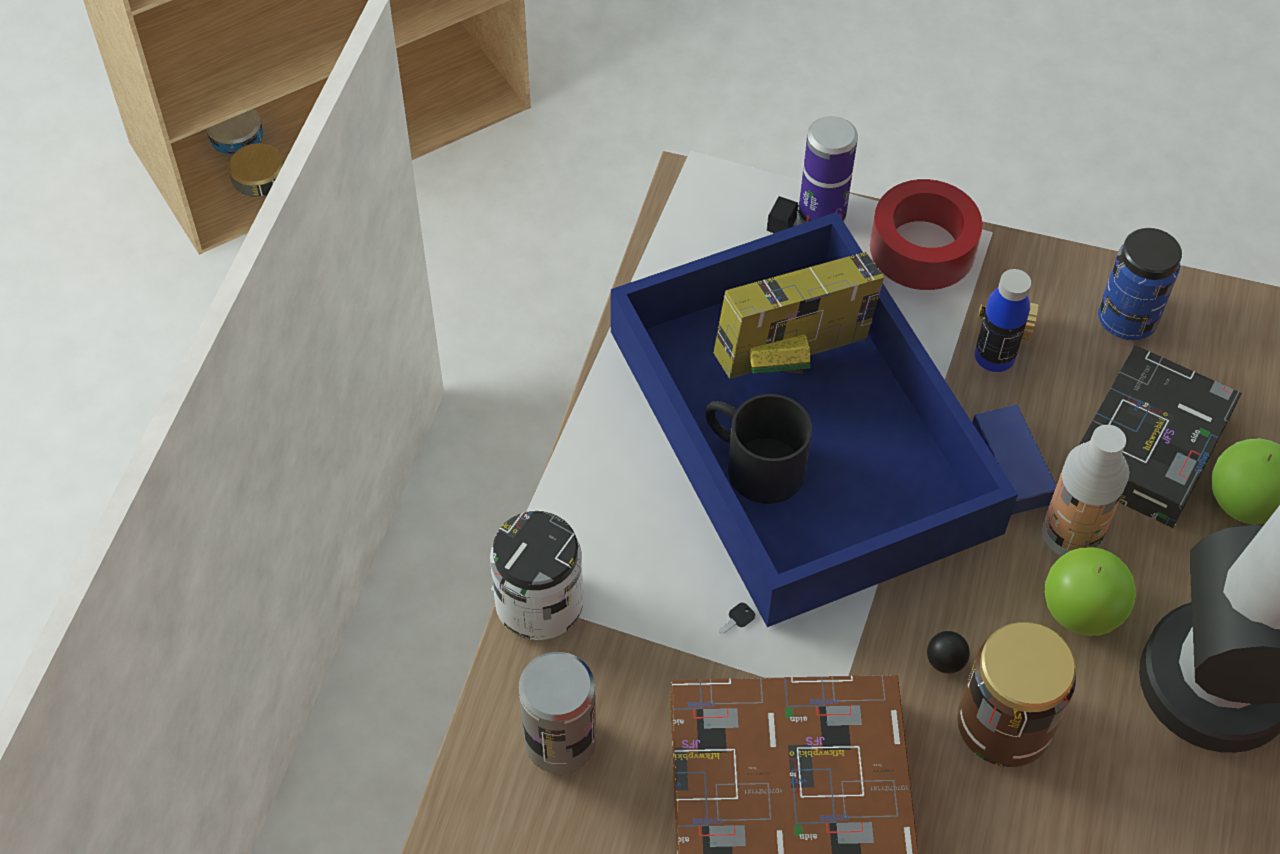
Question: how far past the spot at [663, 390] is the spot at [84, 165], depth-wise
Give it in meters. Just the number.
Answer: 1.08

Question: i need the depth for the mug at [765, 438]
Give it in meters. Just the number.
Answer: 1.91

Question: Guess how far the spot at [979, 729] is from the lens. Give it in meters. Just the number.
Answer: 1.69

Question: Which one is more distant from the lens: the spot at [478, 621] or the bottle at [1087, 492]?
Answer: spot at [478, 621]

